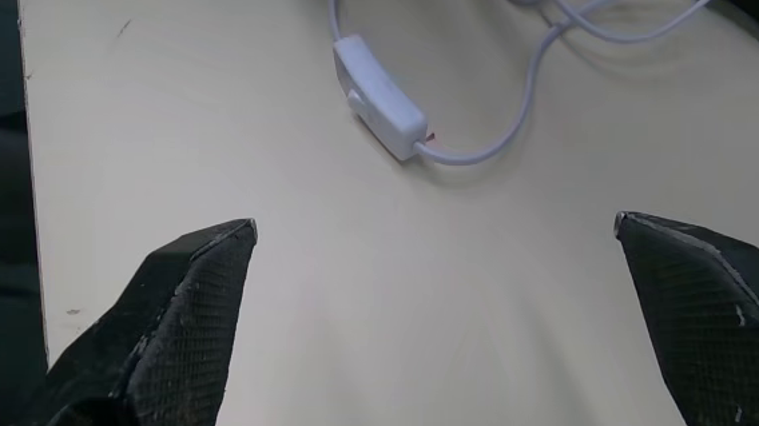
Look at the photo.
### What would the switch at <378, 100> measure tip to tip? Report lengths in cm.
close to 5.6cm

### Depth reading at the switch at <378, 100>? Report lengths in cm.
Roughly 21.6cm from the viewpoint.

